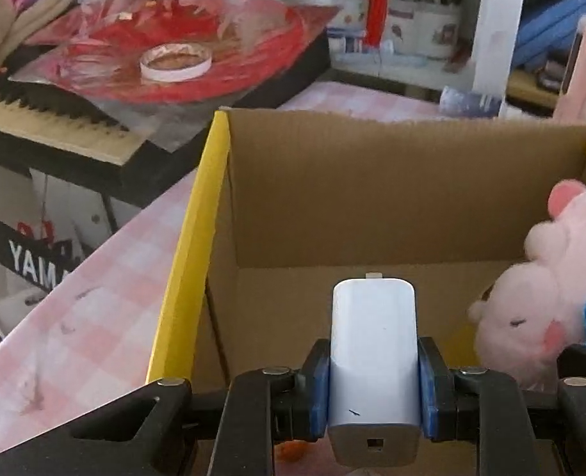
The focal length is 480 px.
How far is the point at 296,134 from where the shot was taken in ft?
0.856

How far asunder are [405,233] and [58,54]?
1.689 ft

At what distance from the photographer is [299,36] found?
0.530 m

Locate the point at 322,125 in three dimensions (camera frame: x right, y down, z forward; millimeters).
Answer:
(15, -62, 257)

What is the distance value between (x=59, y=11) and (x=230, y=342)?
30.10 inches

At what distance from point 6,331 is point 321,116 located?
112.2 centimetres

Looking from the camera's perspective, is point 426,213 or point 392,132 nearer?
point 392,132

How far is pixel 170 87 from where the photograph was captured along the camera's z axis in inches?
17.69

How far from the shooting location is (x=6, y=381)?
25.3 centimetres

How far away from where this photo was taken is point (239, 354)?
0.271 m

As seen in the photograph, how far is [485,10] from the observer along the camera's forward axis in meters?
0.455

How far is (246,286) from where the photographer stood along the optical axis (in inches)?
12.24

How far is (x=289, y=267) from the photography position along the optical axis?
1.059ft

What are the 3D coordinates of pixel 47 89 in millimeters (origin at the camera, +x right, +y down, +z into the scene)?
(-303, -173, 502)

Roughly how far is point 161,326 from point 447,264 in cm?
22.5

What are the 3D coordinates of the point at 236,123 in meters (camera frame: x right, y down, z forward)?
(-0.033, -0.063, 0.258)

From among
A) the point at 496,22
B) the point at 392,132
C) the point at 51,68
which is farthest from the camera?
the point at 51,68

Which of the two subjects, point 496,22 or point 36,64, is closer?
point 496,22

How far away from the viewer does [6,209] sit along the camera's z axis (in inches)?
46.09

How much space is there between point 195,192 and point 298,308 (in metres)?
0.127

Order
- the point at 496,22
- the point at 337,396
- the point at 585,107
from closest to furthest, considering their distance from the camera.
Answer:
the point at 337,396 < the point at 585,107 < the point at 496,22

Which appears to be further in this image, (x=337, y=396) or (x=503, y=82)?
(x=503, y=82)

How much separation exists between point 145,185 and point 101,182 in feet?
0.203
